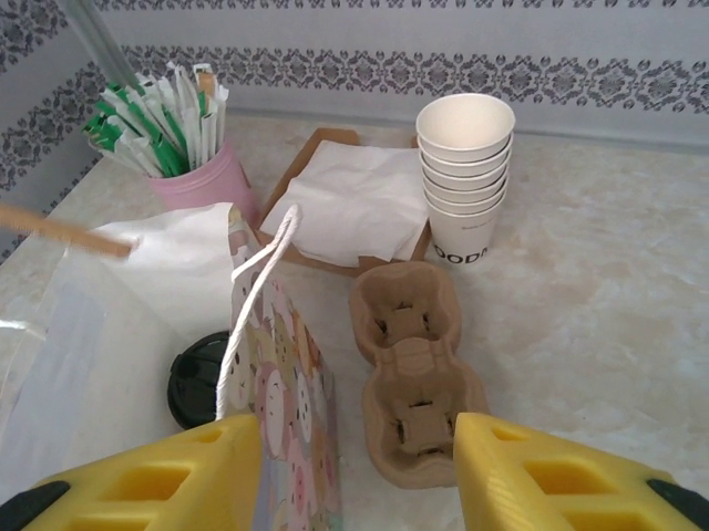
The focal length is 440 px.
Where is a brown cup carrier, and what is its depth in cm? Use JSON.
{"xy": [404, 310], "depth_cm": 47.5}
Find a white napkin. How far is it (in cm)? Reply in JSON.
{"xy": [358, 194], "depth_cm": 57.2}
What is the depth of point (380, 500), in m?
0.398
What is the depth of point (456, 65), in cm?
63.8
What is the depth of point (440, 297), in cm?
43.5
